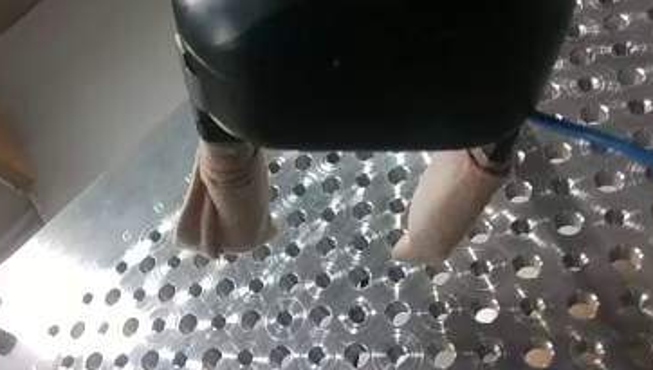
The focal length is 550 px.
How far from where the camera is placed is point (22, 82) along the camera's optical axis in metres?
1.776

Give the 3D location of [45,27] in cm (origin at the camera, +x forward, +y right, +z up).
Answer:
(193.1, -98.8, 55.3)

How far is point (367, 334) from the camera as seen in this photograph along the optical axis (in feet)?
0.613

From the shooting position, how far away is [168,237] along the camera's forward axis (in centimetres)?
24.5

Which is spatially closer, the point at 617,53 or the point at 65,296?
the point at 617,53

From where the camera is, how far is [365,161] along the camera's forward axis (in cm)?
22.7

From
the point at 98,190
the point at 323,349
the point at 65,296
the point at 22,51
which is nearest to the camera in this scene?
the point at 323,349

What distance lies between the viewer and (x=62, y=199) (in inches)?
54.36

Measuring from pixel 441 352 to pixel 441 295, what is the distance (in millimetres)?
20

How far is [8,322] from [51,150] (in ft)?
4.602

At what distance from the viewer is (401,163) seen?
8.66 inches

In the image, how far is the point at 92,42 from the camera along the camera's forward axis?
1752 millimetres

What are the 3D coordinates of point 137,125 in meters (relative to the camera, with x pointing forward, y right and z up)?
(1.435, -0.495, 0.156)

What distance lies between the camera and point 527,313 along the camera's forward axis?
17.2cm

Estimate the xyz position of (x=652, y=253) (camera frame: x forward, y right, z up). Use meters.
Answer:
(0.168, 0.098, -0.021)

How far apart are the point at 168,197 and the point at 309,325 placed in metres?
0.103

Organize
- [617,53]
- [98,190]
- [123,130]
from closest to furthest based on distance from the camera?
[617,53]
[98,190]
[123,130]

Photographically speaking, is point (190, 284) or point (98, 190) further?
point (98, 190)

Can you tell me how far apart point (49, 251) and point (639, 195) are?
256 millimetres

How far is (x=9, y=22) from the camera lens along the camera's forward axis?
209.7 cm

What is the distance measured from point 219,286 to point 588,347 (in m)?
0.134

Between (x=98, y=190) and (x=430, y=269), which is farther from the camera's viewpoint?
(x=98, y=190)

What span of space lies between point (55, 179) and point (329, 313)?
1.428 metres
